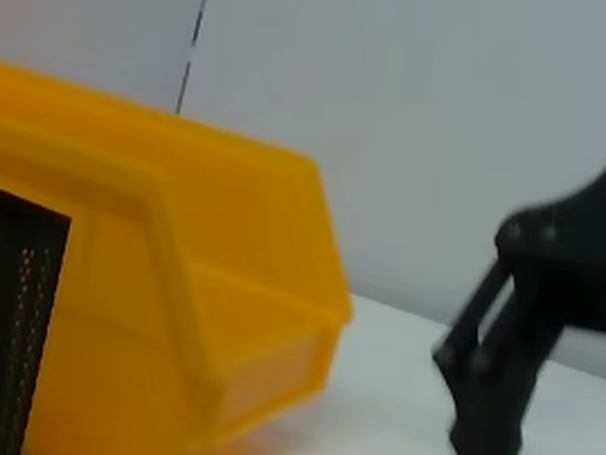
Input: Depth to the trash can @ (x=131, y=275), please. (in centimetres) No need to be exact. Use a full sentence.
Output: The distance between the lens and the trash can @ (x=131, y=275) is 48cm.
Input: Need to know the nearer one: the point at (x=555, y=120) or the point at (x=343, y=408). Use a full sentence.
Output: In the comparison between the point at (x=555, y=120) and the point at (x=343, y=408), the closer to the camera is the point at (x=343, y=408).
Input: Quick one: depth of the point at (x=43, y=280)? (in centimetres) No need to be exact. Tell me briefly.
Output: Measured from the camera, the point at (x=43, y=280) is 41cm away.
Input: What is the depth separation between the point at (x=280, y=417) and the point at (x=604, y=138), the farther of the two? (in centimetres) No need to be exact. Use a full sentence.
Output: In this image, the point at (x=604, y=138) is behind the point at (x=280, y=417) by roughly 25cm.
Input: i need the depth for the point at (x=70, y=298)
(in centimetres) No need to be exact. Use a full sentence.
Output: Relative to the camera, the point at (x=70, y=298) sits at a depth of 49cm.
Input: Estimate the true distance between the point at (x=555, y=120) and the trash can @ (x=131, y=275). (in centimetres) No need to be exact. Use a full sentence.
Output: Between the point at (x=555, y=120) and the trash can @ (x=131, y=275), the distance is 46cm.
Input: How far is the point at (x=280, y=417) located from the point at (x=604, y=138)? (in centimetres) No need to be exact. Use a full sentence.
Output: As the crow flies, the point at (x=280, y=417) to the point at (x=604, y=138) is 35cm.
